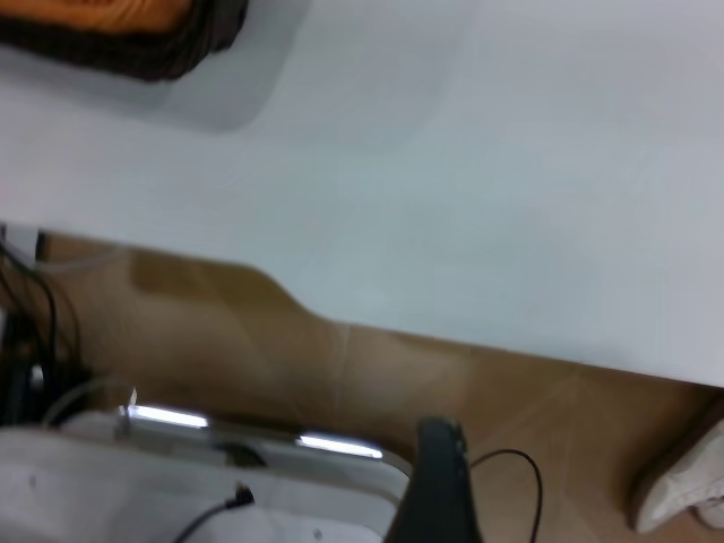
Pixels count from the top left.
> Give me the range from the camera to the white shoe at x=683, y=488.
38.1 in.
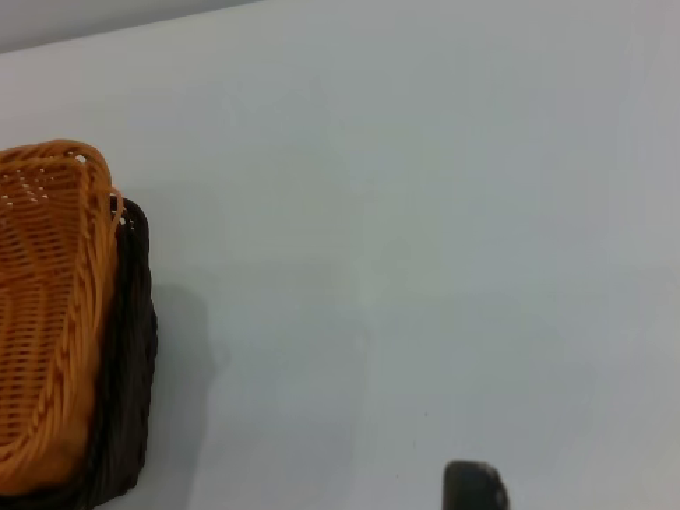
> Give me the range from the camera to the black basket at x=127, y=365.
18.1 in.
